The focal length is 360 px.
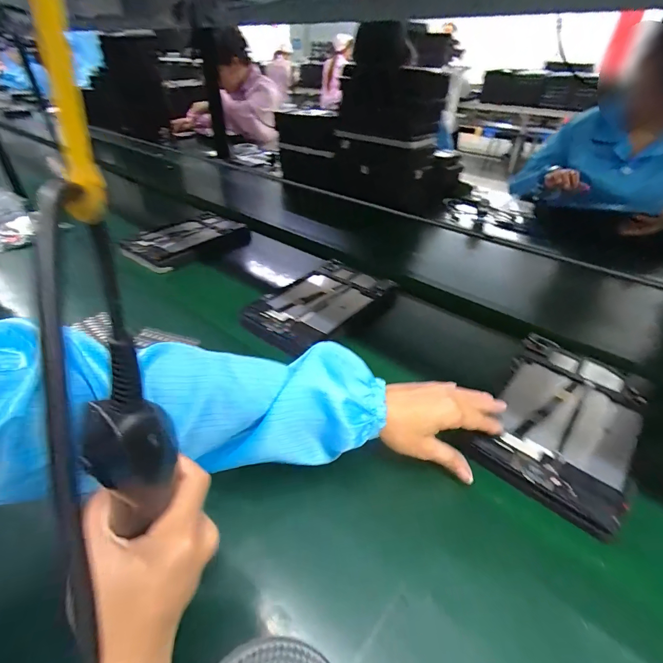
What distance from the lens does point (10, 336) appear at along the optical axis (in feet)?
0.838

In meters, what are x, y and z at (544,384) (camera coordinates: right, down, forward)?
(0.266, 0.066, 0.454)

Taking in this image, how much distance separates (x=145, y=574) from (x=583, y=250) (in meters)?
1.042

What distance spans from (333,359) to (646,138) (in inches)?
48.18

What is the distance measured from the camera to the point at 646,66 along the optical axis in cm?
89.1

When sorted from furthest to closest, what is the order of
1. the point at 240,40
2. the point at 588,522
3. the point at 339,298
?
the point at 240,40
the point at 339,298
the point at 588,522

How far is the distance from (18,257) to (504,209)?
1.190 metres

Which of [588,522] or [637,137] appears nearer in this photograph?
[588,522]

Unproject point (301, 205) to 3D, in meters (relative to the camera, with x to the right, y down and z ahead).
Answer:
(-0.097, -0.417, 1.203)

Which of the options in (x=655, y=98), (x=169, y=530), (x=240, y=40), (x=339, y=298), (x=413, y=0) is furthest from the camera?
(x=240, y=40)

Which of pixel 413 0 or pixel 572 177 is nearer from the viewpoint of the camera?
pixel 413 0

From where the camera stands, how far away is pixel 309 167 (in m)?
1.208

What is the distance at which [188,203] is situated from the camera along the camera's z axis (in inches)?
41.06

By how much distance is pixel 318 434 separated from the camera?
33.1 cm

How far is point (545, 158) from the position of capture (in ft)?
3.735

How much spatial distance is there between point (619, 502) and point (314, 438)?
0.936 feet

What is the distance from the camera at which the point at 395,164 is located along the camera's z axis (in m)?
1.056

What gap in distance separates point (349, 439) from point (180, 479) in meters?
0.149

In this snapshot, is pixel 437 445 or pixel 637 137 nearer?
pixel 437 445

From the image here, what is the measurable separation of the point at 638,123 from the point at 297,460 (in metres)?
1.275

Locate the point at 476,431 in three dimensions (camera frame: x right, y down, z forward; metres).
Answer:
(0.148, 0.102, 0.372)

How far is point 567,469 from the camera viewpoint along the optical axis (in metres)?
0.363

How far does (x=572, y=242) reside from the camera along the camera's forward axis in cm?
89.7
